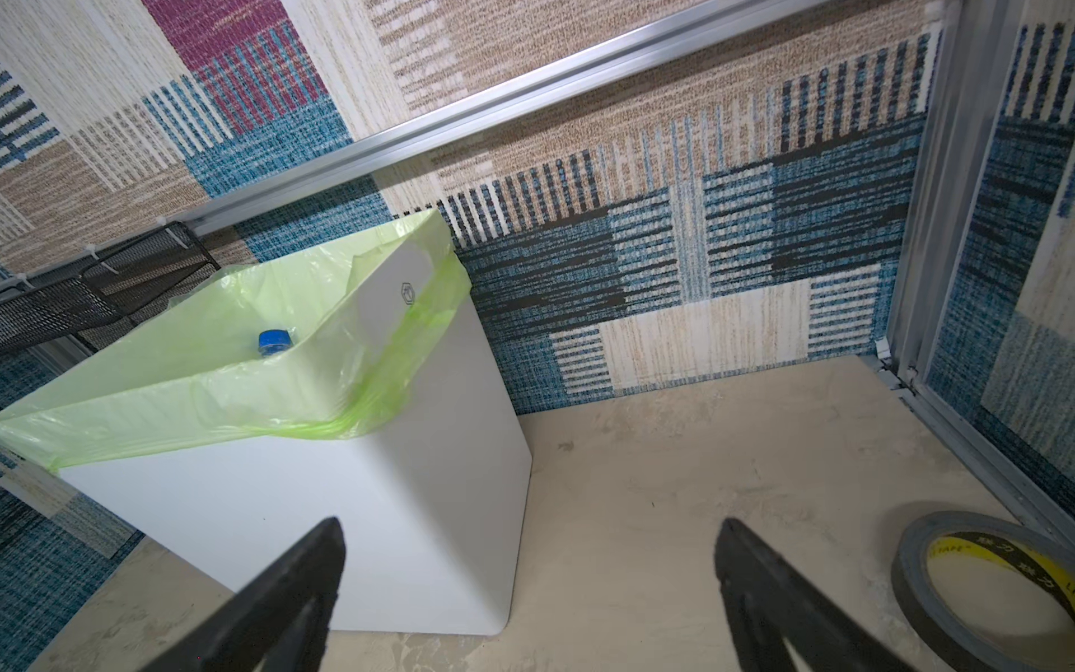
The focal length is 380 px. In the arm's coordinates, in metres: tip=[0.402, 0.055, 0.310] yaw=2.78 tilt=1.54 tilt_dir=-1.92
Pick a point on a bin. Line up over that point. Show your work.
Bin: at (423, 484)
Where the gripper would land: below the image
Error right in the image ≈ -0.104 m
Error up in the image ≈ 0.120 m
Image right, in the arm's axes = (cos(yaw), sin(yaw)) = (cos(2.78), sin(2.78)) = (-0.935, 0.354)
Image up, in the arm's axes = (-sin(yaw), cos(yaw)) = (-0.354, -0.935)
Move = error right × image right + error up × image up = -0.104 × (-0.935, 0.354) + 0.120 × (-0.354, -0.935) = (0.055, -0.149) m
Target = tip + move = (0.402, 0.055) + (0.055, -0.149) = (0.457, -0.094) m
Distance to move = √(0.055² + (-0.149)²) = 0.159 m
Already lined up (within 0.02 m)? 0.159 ≥ 0.02, so no
